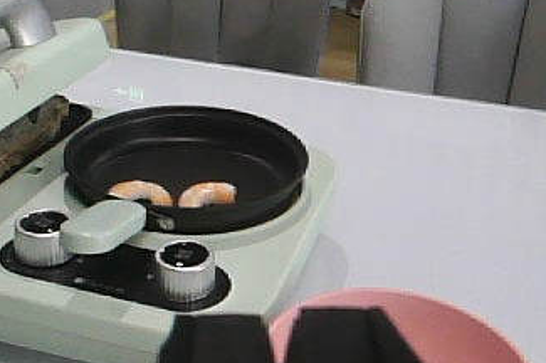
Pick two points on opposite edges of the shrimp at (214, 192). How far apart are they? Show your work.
Real span ~ 3.6 cm
Opposite edges: (181, 197), (236, 190)
Span in pixels = sqrt((236 - 181)**2 + (197 - 190)**2) = 55 px
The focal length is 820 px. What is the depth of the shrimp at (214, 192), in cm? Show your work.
Depth = focal length * real span / span in pixels = 820 * 3.6 / 55 = 53.7 cm
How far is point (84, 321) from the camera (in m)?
0.423
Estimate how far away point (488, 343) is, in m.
0.446
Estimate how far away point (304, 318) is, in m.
0.109
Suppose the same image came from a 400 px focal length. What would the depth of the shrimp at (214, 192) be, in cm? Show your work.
Depth = focal length * real span / span in pixels = 400 * 3.6 / 55 = 26.2 cm
